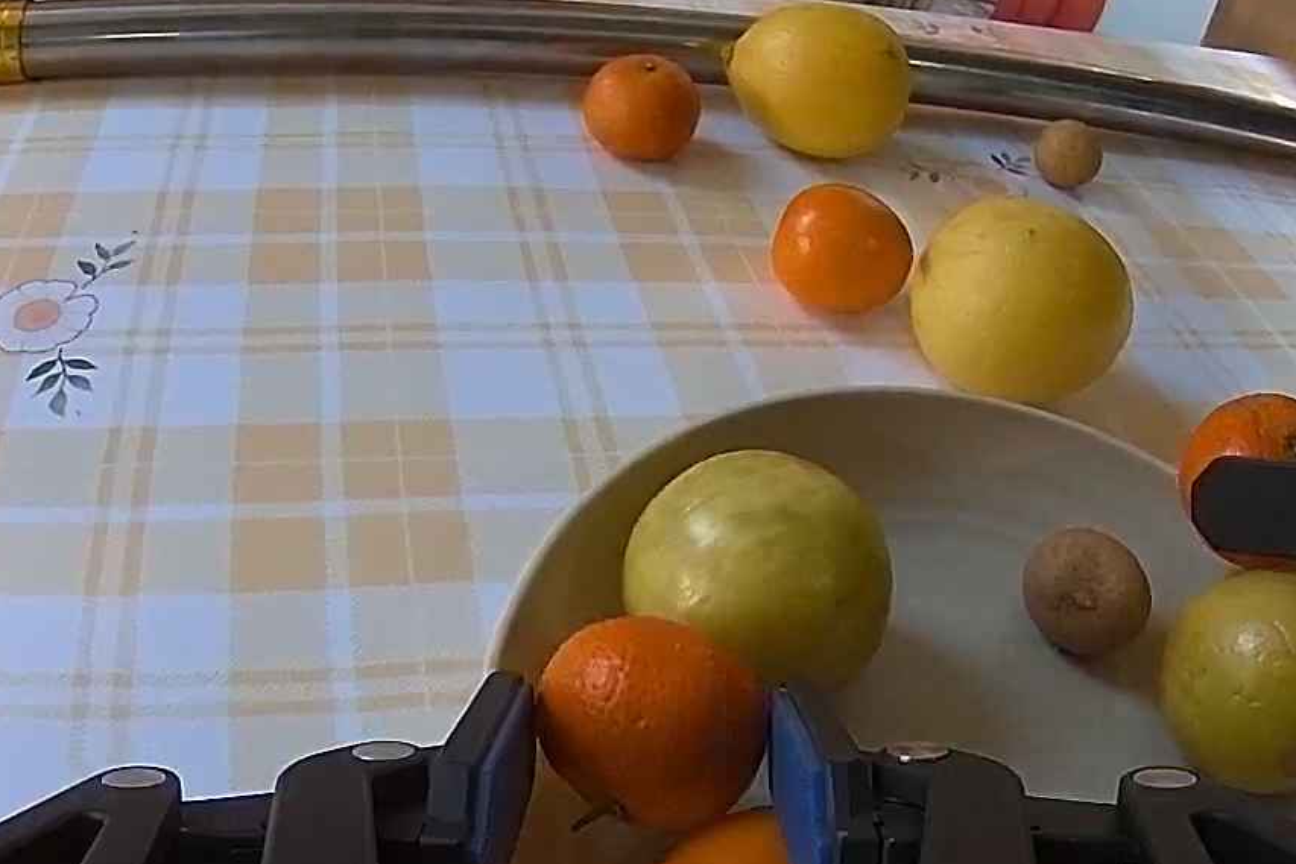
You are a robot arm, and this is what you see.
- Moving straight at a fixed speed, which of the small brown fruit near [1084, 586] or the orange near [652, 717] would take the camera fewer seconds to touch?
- The orange.
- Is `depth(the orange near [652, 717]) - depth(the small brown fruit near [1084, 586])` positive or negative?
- Negative.
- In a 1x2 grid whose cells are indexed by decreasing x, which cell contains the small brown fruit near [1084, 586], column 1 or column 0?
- Column 0.
